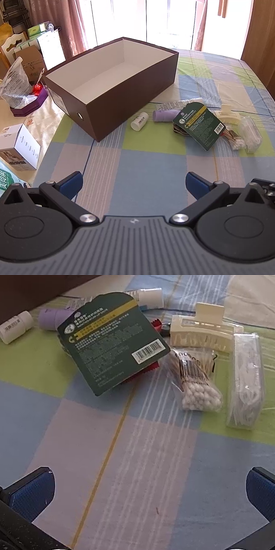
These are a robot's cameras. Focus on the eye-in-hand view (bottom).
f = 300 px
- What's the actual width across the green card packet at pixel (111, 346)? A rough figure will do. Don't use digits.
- Nine centimetres
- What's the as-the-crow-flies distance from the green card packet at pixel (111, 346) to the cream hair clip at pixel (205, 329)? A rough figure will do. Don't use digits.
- Eleven centimetres
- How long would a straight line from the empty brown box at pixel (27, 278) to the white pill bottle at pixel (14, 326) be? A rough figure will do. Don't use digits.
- Seven centimetres
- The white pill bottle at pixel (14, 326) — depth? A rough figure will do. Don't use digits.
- Thirty-six centimetres
